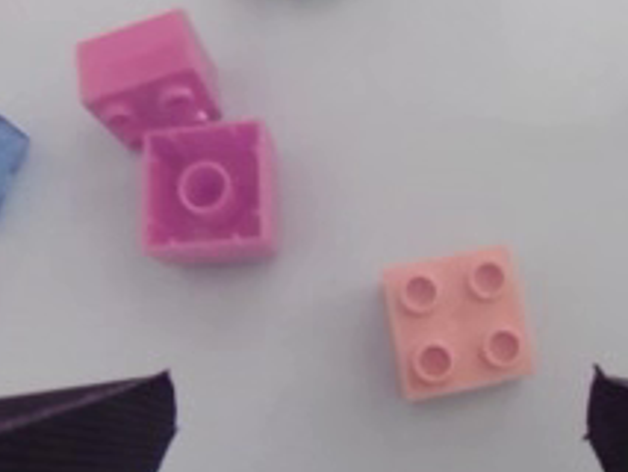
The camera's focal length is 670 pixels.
Input: Work out how far the orange brick @ x=458, y=323 is from the camera's viewpoint.
Output: approx. 15.0 centimetres
Input: Looking at this photo, what's the depth of the surface at x=290, y=134?
Output: approx. 18.7 centimetres
Input: Tell me how far it is between the surface at x=340, y=314 and the orange brick @ x=458, y=323.
Output: approx. 3.6 centimetres
Input: depth of the surface at x=499, y=36
Output: approx. 18.6 centimetres
Input: What's the depth of the surface at x=340, y=314 in this frame?
Output: approx. 17.4 centimetres
Input: What distance is the surface at x=36, y=113 from the camera at?
Output: approx. 20.0 centimetres
Input: Depth estimate for the surface at x=257, y=296, please.
Output: approx. 17.8 centimetres
Input: What's the distance from my viewpoint to the surface at x=178, y=272?
Output: approx. 18.2 centimetres
